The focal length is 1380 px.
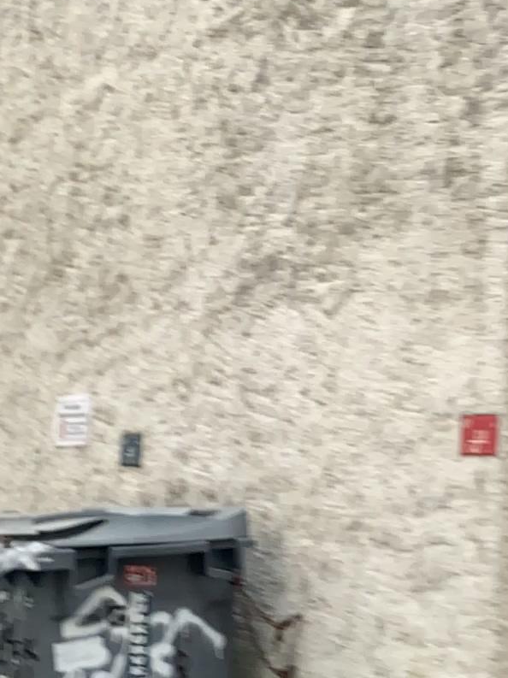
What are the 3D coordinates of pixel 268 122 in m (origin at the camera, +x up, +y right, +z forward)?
(0.76, 0.06, 4.93)

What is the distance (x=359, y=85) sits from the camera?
458cm

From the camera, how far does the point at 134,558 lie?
4.25 meters

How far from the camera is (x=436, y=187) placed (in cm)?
424

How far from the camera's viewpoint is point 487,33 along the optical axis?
4156mm

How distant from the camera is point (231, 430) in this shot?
4902 millimetres

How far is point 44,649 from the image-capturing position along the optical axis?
411cm

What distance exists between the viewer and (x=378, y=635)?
4.18 meters

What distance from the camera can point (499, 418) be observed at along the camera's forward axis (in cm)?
395

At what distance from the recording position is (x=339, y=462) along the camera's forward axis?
4.42 meters
